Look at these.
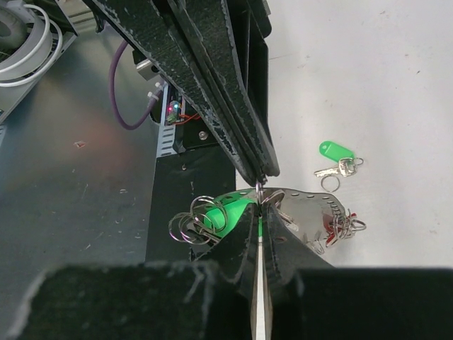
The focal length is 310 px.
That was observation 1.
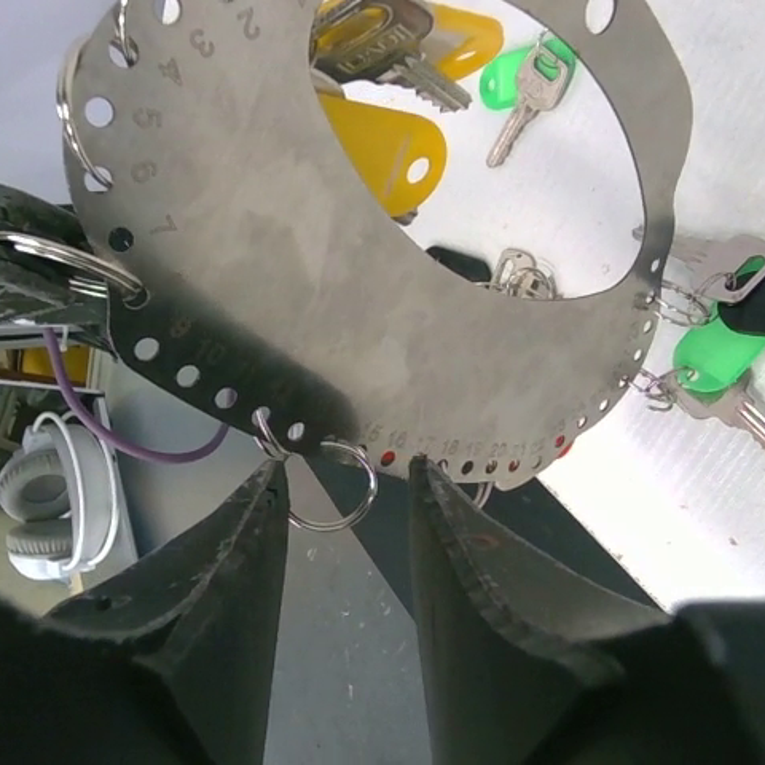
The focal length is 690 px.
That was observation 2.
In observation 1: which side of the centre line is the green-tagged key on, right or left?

right

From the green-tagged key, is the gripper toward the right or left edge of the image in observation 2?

left

